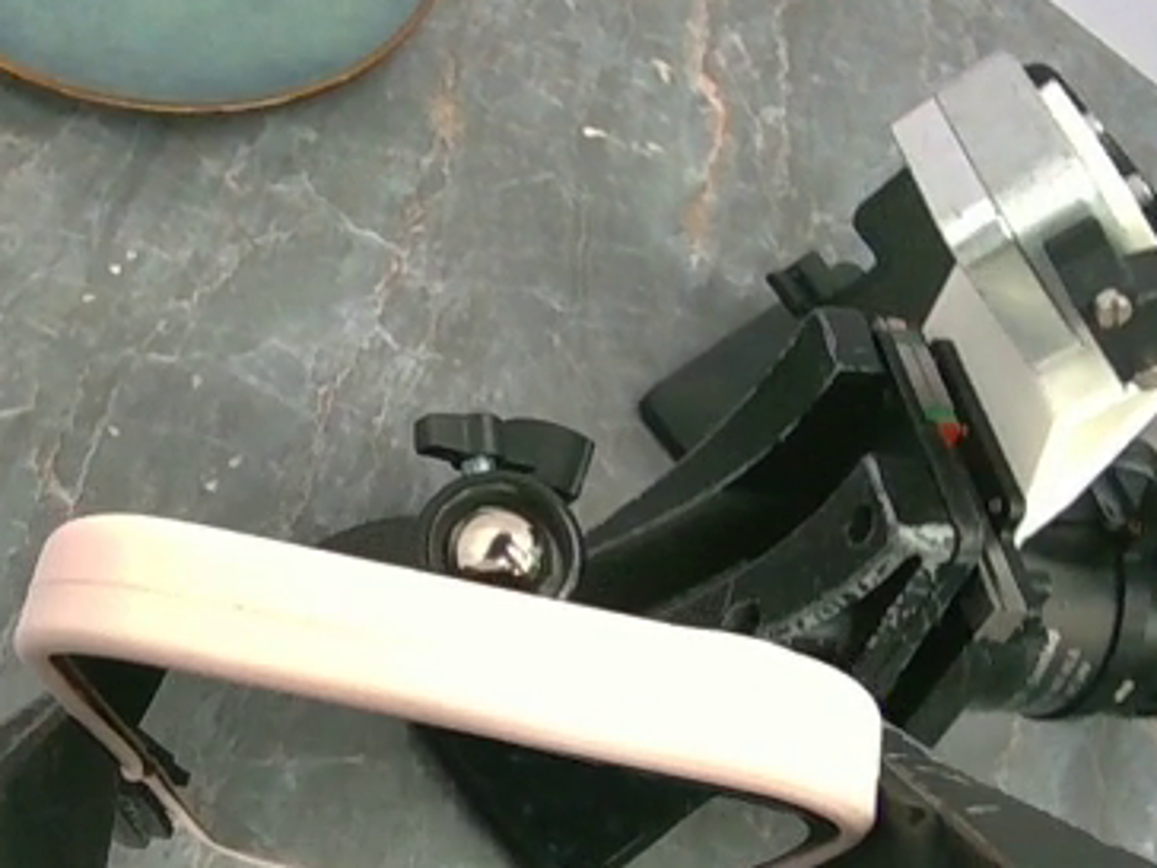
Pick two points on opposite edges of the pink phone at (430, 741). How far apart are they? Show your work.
Real size ≈ 6.9 cm
Edges: (27, 659), (864, 830)
Apparent size = √((864 − 27)² + (830 − 659)²) = 854 px
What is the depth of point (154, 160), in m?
0.406
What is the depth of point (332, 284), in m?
0.408
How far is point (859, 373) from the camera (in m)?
0.249
